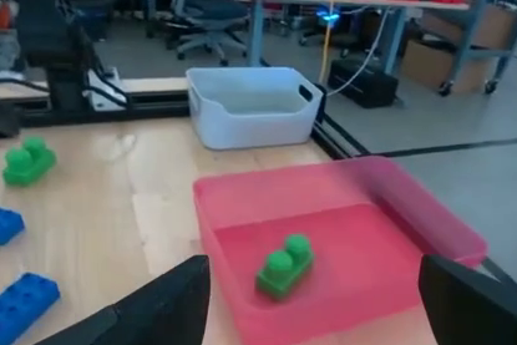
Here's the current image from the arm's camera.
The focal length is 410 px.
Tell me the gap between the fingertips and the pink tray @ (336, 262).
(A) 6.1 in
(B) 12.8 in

B

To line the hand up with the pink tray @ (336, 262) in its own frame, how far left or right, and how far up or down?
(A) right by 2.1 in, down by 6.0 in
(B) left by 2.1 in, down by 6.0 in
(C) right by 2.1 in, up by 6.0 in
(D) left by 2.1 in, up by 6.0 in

A

